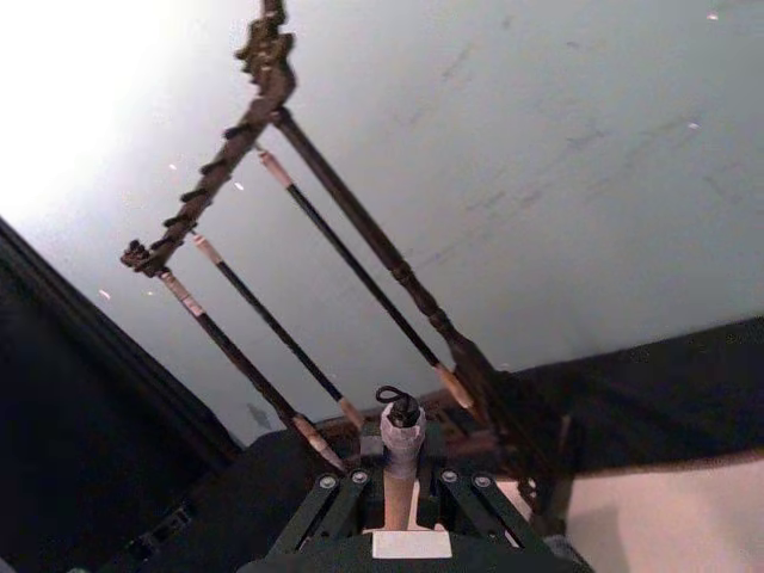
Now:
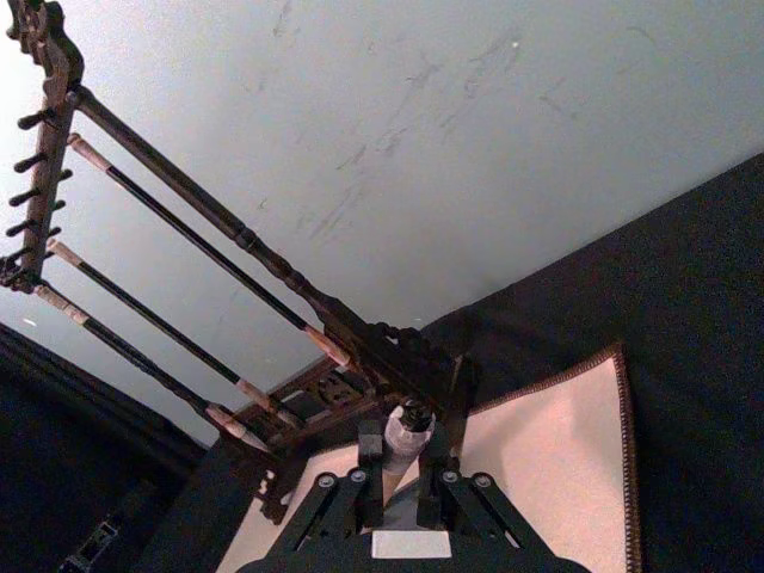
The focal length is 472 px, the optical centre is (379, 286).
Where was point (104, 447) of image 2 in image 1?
[149, 424]
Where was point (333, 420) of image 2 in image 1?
hidden
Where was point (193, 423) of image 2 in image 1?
[242, 420]
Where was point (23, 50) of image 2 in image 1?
[244, 70]
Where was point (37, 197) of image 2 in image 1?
[202, 196]
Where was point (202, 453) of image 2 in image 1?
[236, 450]
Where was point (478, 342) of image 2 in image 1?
[582, 403]
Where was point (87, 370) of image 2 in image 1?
[147, 348]
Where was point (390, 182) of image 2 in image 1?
[519, 230]
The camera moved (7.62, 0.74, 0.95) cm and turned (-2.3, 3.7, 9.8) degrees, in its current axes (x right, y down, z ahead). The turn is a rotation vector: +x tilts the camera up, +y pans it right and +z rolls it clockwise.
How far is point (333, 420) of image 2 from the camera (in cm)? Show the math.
Match in image 1: hidden, so can't triangulate
Depth by eye ≈ 40.4 cm
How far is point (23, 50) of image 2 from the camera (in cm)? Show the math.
Match in image 1: (244, 70)
Lens distortion: small
With the camera's turn undone = (244, 70) rotated by (2.3, -3.7, -9.8) degrees = (169, 71)
Shift in x = 169 − 23 = 146 px
Pixels from centre = 169 − 379 = -210 px
Depth = (focal length × move right − pixels from centre × move ahead) ÷ shift = (472 × 7.62 − (-210) × 0.95) ÷ 146 = (3596.64 − (-199.5)) ÷ 146 = 3796.14 ÷ 146 = 26.0 cm
